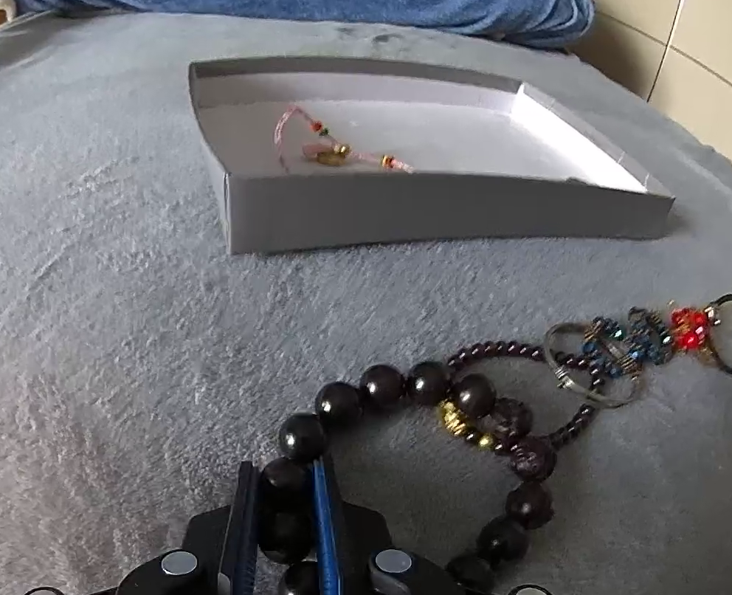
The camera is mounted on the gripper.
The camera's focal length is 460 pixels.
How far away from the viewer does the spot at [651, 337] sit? 0.195 meters
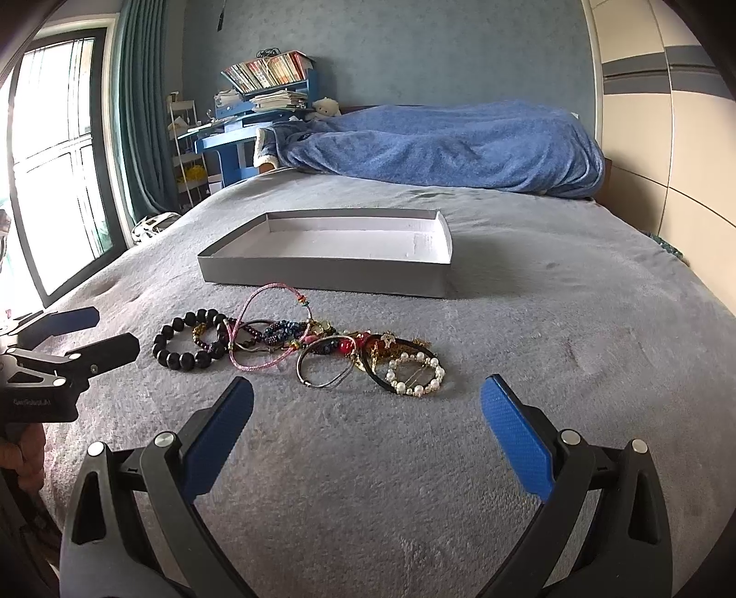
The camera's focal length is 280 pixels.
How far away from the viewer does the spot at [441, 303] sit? 0.263 meters
